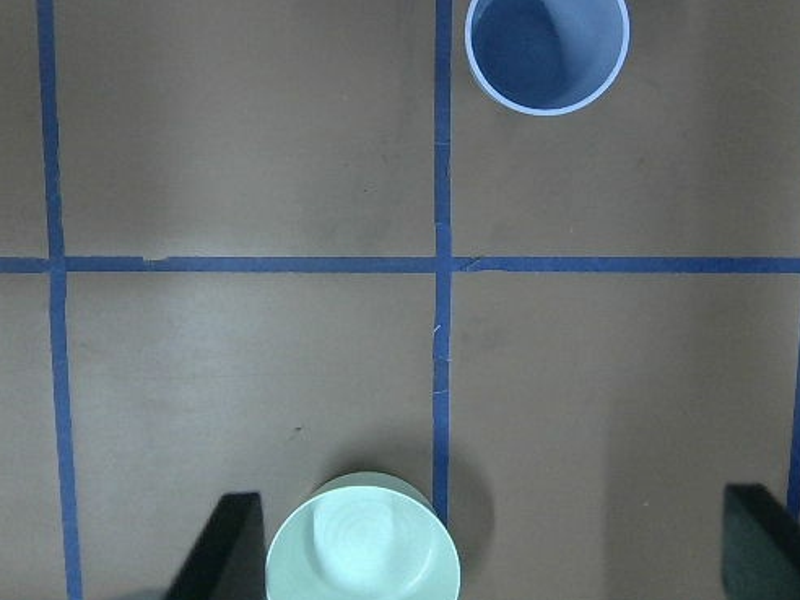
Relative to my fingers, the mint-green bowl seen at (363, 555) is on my left.
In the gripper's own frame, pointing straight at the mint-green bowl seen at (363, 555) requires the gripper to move down.
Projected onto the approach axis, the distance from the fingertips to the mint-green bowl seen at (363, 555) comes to 33 cm.
